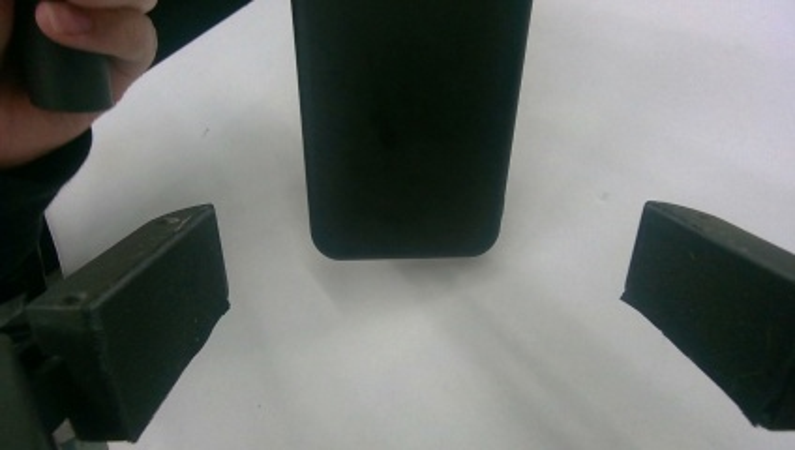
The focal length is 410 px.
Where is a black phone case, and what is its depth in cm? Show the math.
Pixel: (413, 62)
Opposite edges: (302, 129), (512, 129)
Size in the image = 512 - 302 = 210 px
True size ≈ 7.6 cm
Depth = focal length · true size / size in the image = 410 · 7.6 / 210 = 14.8 cm
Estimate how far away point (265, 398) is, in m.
0.18
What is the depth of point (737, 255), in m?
0.07
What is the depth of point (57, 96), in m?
0.14
